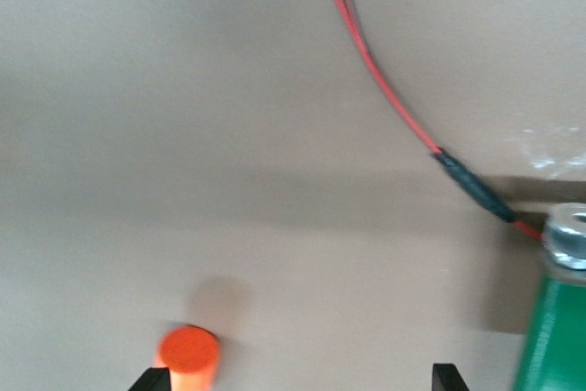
Still short of the orange cylinder at (x=187, y=351) after the jaws advance 10 centimetres straight ahead? True or false? True
How far left or right should I steer the arm to line up with the orange cylinder at (x=187, y=351)? A rough figure will do. 10 centimetres to the left
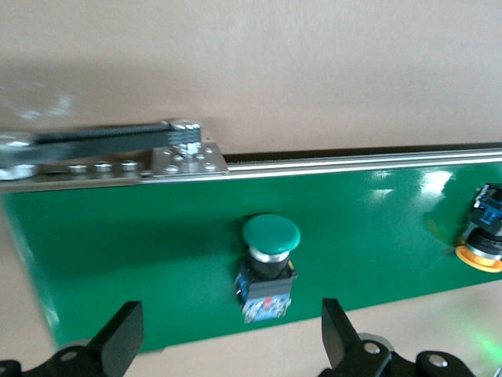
Still short of the green-capped button at (x=271, y=233) after the jaws advance 9.5 centimetres straight ahead? True or false? False
How far left or right should I steer the arm to line up with the green-capped button at (x=271, y=233)? A rough figure will do. 2 centimetres to the right
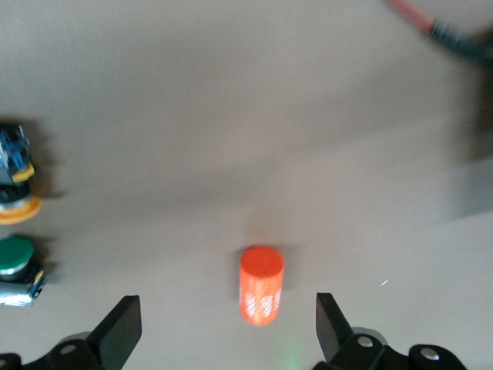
Still short of the green button at (x=16, y=248) after the jaws advance 6 centimetres straight ahead? True or false? True
How far left or right should I steer the arm to line up with the green button at (x=16, y=248)? A rough figure will do. 22 centimetres to the left
